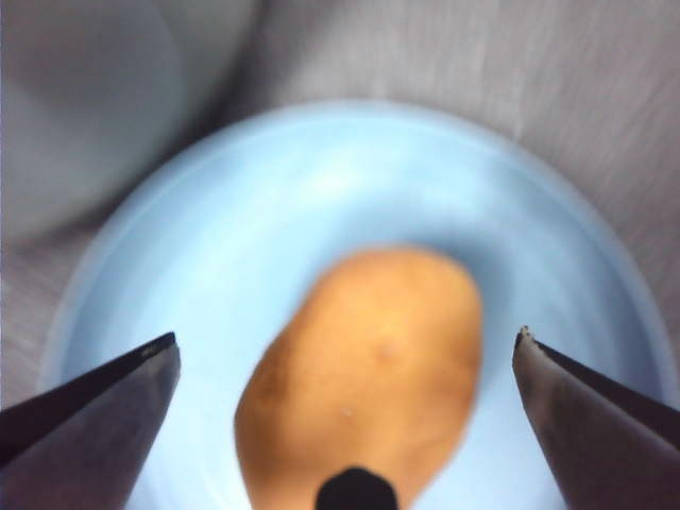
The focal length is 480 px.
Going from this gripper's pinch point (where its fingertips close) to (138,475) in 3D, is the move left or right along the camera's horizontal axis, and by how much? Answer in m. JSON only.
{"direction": "left", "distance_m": 0.041}

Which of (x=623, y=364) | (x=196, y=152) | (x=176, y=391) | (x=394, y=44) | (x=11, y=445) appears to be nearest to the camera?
(x=11, y=445)

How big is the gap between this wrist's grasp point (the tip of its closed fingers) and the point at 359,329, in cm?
0.8

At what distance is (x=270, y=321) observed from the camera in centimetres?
18.7

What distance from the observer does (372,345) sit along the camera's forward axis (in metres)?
0.126

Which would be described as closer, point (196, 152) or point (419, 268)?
point (419, 268)

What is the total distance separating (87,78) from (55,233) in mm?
58

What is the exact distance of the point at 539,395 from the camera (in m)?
0.104

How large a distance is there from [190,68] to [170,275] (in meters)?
0.078

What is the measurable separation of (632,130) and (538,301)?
8.0 centimetres

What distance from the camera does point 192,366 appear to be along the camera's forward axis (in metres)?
0.115

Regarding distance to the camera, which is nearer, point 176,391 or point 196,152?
point 176,391

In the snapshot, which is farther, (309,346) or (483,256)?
(483,256)

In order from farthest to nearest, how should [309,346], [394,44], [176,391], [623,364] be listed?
[394,44] > [623,364] > [309,346] > [176,391]

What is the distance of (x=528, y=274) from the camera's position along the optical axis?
6.97 inches

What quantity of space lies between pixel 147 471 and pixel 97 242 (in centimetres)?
13.5

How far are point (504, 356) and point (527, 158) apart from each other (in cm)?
10.4

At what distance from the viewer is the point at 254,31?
0.187m

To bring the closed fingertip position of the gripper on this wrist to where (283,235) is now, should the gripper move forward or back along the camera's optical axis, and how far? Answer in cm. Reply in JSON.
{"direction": "forward", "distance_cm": 5.9}

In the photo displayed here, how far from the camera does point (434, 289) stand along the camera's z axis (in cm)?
13.2

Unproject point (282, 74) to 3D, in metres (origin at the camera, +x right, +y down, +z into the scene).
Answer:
(-0.030, -0.080, 0.214)

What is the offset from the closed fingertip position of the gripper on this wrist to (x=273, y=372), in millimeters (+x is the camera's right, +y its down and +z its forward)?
(-20, 7, -2)

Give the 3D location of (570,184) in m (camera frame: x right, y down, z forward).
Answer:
(0.087, -0.027, 0.189)

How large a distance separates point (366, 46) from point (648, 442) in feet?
0.615

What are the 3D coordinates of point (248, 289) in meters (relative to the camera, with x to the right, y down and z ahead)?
(-0.040, 0.014, 0.191)

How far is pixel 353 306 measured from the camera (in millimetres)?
131

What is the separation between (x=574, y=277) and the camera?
17.0cm
